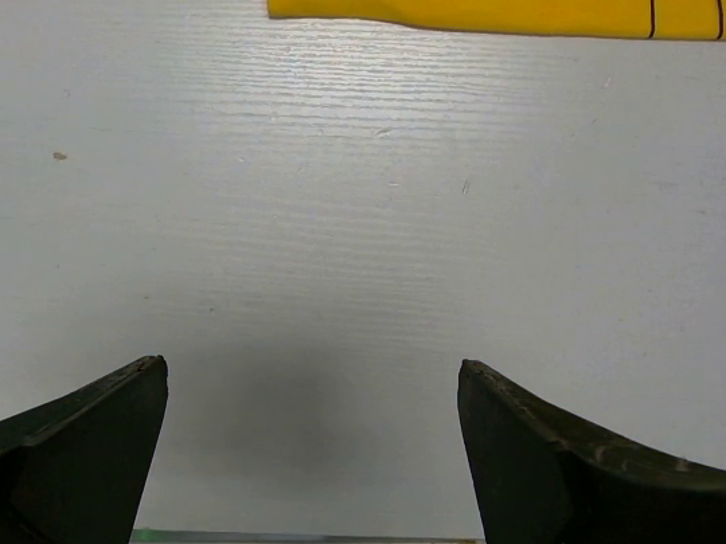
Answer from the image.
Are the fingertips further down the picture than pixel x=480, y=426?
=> No.
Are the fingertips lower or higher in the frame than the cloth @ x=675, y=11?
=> In the frame, the fingertips appear lower than the cloth @ x=675, y=11.
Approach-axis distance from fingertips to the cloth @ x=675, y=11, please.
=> Roughly 18.4 cm.
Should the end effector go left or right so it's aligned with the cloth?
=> The answer is right.
